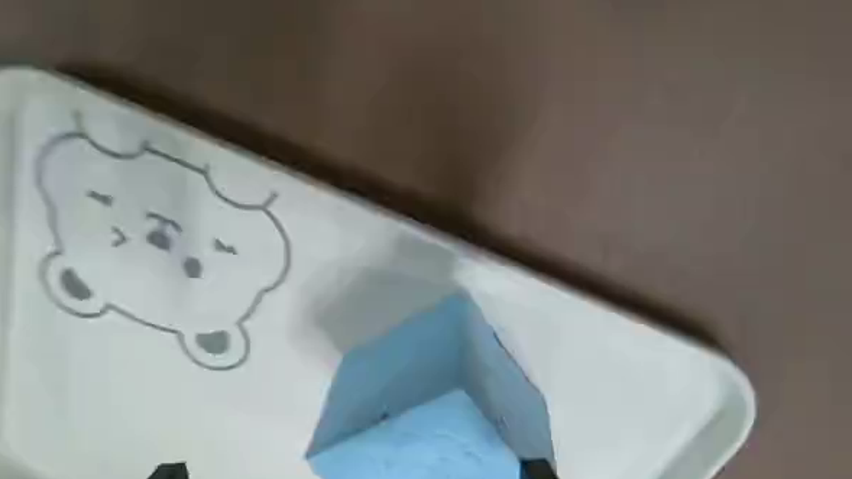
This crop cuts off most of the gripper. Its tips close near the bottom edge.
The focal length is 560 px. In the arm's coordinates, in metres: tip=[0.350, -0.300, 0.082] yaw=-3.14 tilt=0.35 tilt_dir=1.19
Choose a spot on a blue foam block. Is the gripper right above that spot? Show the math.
Blue foam block: at (433, 476)
Where the gripper would land: (367, 437)
Offset right in the image ≈ 0.020 m
Offset up in the image ≈ -0.010 m
Image right, in the arm's axes = (cos(yaw), sin(yaw)) = (cos(-3.14), sin(-3.14)) = (-1.000, -0.002)
Image up, in the arm's axes = (-sin(yaw), cos(yaw)) = (0.002, -1.000)
Move = offset right · image right + offset up · image up = 0.020 · (-1.000, -0.002) + (-0.010) · (0.002, -1.000) = (-0.020, 0.010) m
New position = tip + move = (0.350, -0.300) + (-0.020, 0.010) = (0.330, -0.290) m
Length of the move = √((-0.020)² + 0.010²) = 0.022 m
Lined up (within 0.02 m)? 0.022 ≥ 0.02, so no
